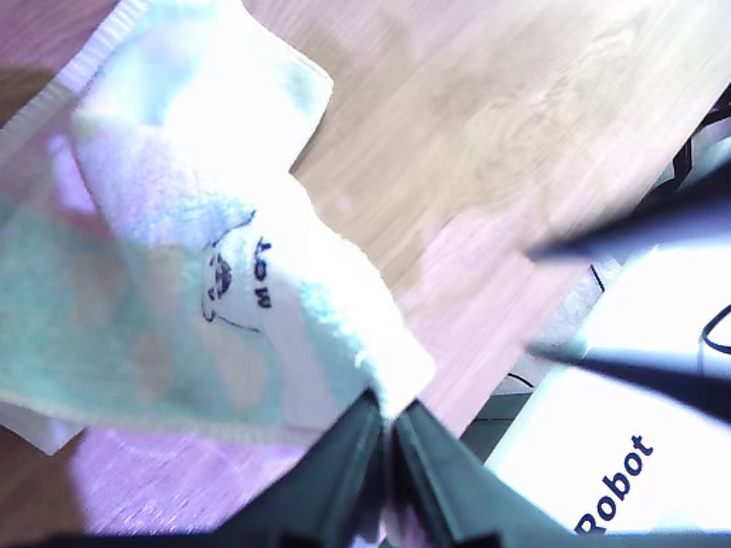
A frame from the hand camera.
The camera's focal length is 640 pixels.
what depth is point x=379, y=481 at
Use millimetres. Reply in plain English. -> In this image, the depth of point x=379, y=481 is roughly 119 mm.
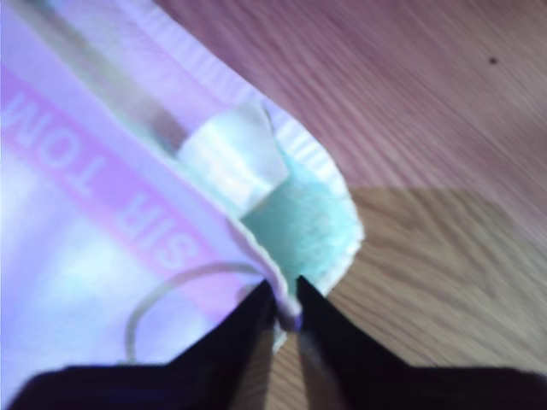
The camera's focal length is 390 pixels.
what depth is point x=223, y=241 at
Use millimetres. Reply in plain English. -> In this image, the depth of point x=223, y=241 is roughly 147 mm.
